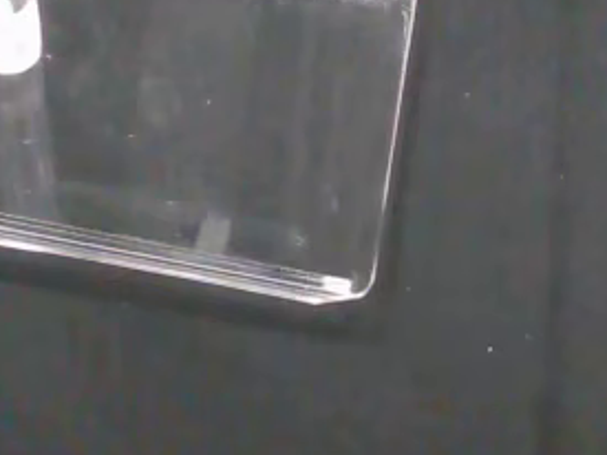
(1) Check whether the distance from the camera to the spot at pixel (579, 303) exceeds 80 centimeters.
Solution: no
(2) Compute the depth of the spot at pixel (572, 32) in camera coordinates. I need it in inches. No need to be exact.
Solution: 15 inches
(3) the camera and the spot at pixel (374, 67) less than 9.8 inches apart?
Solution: no
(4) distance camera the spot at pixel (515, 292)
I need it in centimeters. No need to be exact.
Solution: 34 centimeters
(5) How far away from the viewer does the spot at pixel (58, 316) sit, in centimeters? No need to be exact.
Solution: 33 centimeters
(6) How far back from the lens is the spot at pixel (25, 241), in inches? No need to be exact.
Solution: 13 inches
